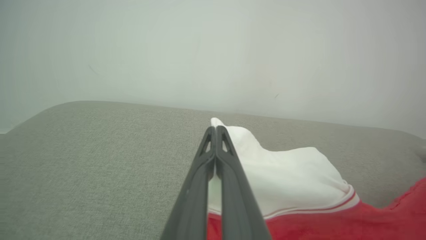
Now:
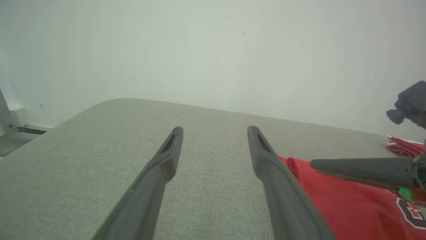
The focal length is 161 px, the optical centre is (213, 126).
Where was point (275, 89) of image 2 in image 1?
[282, 76]
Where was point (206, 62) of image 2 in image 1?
[186, 42]
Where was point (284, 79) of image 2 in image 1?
[293, 63]
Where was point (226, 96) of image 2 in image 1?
[217, 88]
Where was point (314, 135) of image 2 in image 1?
[339, 156]
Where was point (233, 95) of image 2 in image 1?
[226, 86]
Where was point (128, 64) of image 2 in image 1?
[80, 49]
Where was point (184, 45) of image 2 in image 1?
[152, 17]
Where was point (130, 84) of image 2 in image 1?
[88, 76]
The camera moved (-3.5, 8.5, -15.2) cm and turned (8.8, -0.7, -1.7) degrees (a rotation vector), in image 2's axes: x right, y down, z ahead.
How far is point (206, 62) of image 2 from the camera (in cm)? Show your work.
Match in image 1: (186, 42)
Lens distortion: small
Without the rotation = (186, 42) rotated by (-8.8, 0.7, 1.7) degrees = (192, 71)
Shift in x = 192 - 206 = -14 px
Pixels from centre = 192 - 213 = -21 px
Depth = (focal length * move right - pixels from centre * move ahead) / shift = (161 * (-3.5) - (-21) * (-15.2)) / (-14) = (-563.5 - 319.2) / (-14) = -882.7 / (-14) = 63.1 cm
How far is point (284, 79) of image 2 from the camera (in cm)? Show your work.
Match in image 1: (293, 63)
Lens distortion: small
Without the rotation = (293, 63) rotated by (-8.8, 0.7, 1.7) degrees = (293, 92)
Shift in y = 92 - 79 = 13 px
Pixels from centre = 92 - 126 = -34 px
Depth = (focal length * move down - pixels from centre * move ahead) / shift = (161 * 8.5 - (-34) * (-15.2)) / 13 = (1368.5 - 516.8) / 13 = 851.7 / 13 = 65.5 cm
